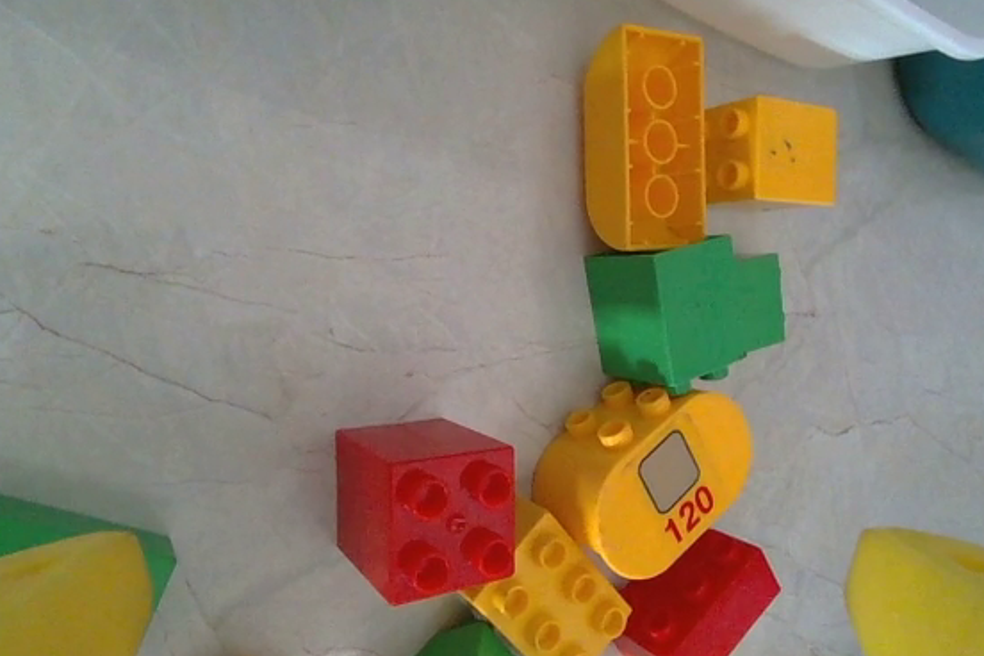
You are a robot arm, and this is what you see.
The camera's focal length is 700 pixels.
Query: What's the distance from my viewpoint to the green brick at (685, 311) in millimetres?
Result: ~199 millimeters.
Query: How much left-right adjustment before the fingers are lined up with the green brick at (685, 311) in millimetres?
Result: 55 millimeters right.
Query: wrist cam: the studded yellow brick at (558, 608) above or below the jaws' center line, how far
(Unit: millimetres)
Result: 89 millimeters down.
Query: Is the studded yellow brick at (558, 608) on the left or right of the gripper as seen in the photo?
Result: Right.
Query: Could you estimate how far the red block at (426, 510) is from the fingertips of the gripper in millimetres?
Result: ~62 millimeters.
Query: how much further forward from the fingertips to the studded yellow brick at (558, 608)
(Unit: millimetres)
Result: ~69 millimeters.
